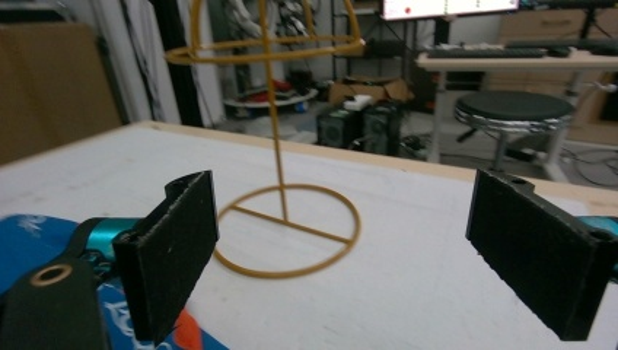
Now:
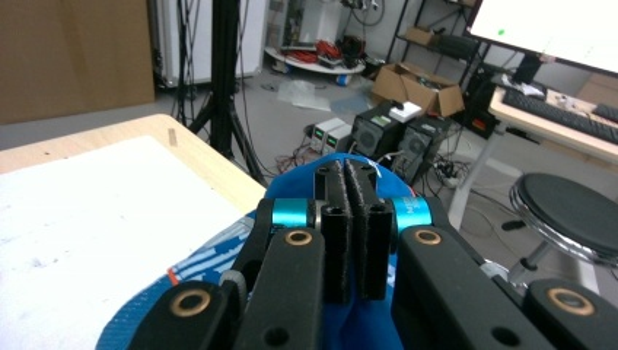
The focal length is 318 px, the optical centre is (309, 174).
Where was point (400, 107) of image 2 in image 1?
[352, 99]
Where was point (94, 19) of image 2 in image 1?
[64, 106]
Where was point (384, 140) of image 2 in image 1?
[347, 130]
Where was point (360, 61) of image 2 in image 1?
[312, 88]
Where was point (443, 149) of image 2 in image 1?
[406, 132]
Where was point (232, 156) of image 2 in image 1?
hidden
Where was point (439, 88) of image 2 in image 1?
[385, 85]
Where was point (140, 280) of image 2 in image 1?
[156, 180]
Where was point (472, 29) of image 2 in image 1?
[385, 15]
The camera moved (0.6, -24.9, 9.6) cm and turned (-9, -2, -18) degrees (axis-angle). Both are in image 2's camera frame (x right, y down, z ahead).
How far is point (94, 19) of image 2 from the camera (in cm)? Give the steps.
In image 1: (64, 106)
Lens distortion: small
With the camera's turn undone = (64, 106) rotated by (9, 2, 18) degrees = (108, -21)
Disparity in y = -21 - 19 = -40 px
Pixels from centre = -21 - 174 = -195 px
Depth = (focal length × move down - pixels from centre × move ahead) / disparity = (318 × (-24.9) - (-195) × 9.6) / (-40) = (-7918.2 - (-1872)) / (-40) = -6046.2 / (-40) = 151.2 cm
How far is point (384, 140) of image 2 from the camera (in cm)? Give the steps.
In image 1: (347, 130)
Lens distortion: small
With the camera's turn undone = (347, 130) rotated by (9, 2, 18) degrees = (380, 94)
Disparity in y = 94 - 140 = -46 px
Pixels from centre = 94 - 174 = -80 px
Depth = (focal length × move down - pixels from centre × move ahead) / disparity = (318 × (-24.9) - (-80) × 9.6) / (-46) = (-7918.2 - (-768)) / (-46) = -7150.2 / (-46) = 155.4 cm
